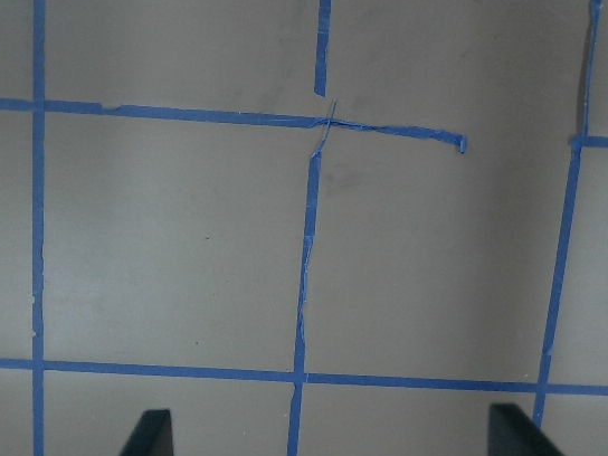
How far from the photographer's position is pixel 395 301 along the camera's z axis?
487 mm

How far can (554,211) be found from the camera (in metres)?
0.484

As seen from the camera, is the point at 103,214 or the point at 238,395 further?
the point at 238,395

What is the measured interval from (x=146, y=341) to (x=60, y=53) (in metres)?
0.266

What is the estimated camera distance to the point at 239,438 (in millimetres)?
497

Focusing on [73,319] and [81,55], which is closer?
[81,55]

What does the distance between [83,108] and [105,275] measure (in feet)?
0.488

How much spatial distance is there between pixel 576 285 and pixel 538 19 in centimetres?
24.5

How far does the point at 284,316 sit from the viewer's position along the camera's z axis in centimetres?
48.3

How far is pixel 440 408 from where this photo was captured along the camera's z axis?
1.659ft

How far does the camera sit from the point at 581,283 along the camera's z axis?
496mm

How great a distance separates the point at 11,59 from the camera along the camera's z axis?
0.436m

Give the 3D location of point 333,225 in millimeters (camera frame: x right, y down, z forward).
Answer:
(27, -3, 474)

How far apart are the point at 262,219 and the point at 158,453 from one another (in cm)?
34.6

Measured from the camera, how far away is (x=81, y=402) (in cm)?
48.2

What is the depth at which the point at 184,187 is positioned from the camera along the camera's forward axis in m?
0.461

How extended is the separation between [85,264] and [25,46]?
0.195 meters

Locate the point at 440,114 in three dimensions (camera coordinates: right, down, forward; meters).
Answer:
(0.121, -0.101, 0.466)

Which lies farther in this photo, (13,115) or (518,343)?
(518,343)

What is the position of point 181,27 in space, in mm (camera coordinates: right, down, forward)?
(-105, -172, 442)

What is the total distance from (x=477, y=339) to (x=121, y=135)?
378 millimetres
